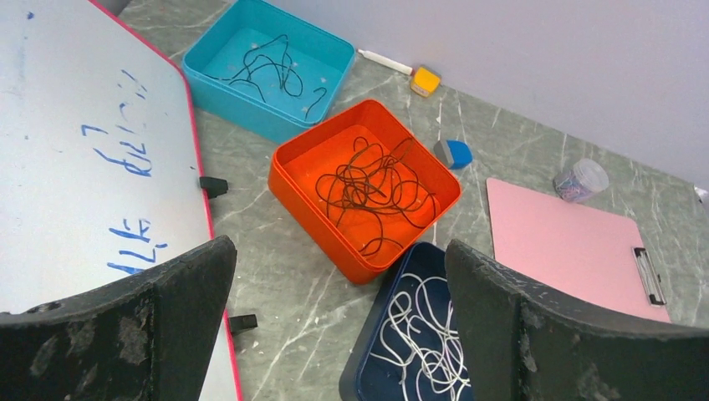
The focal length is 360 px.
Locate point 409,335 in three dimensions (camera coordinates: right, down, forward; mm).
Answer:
(58, 138, 373)

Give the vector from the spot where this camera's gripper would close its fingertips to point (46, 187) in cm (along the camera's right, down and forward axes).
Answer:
(-18.7, -2.7, 7.5)

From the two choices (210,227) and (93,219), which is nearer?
(93,219)

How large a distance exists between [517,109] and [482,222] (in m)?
0.282

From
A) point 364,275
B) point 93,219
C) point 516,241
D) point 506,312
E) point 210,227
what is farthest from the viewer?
point 516,241

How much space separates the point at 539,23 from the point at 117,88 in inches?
22.23

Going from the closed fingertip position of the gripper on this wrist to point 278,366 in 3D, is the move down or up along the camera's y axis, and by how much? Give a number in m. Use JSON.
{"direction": "down", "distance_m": 0.146}

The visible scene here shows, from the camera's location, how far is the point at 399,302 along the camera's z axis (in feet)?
1.392

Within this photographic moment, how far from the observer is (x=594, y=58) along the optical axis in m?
0.569

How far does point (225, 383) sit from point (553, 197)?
1.824ft

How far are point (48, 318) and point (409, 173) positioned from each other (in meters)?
0.482

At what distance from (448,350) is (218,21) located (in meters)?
0.508

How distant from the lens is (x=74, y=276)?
0.221m

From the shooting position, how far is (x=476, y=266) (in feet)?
0.368

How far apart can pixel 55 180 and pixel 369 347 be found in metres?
0.278

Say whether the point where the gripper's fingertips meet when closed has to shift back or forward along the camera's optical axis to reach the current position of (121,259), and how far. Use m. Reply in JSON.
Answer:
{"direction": "forward", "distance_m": 0.108}

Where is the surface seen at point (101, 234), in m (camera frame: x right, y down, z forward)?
(-0.176, 0.022, 0.250)

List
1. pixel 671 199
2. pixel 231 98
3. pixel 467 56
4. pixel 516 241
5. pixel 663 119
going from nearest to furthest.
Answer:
pixel 231 98 → pixel 516 241 → pixel 467 56 → pixel 663 119 → pixel 671 199

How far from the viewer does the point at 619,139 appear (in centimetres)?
69.4

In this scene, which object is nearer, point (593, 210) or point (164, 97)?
point (164, 97)

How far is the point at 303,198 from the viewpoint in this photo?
394 millimetres

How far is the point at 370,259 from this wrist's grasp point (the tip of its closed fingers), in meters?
0.298

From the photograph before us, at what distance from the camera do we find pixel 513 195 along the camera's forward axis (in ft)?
1.875

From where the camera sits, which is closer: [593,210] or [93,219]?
[93,219]

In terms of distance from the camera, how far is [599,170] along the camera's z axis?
582mm

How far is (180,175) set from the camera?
0.358 metres

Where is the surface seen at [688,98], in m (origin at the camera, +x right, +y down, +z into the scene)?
(0.564, -0.176, 0.601)
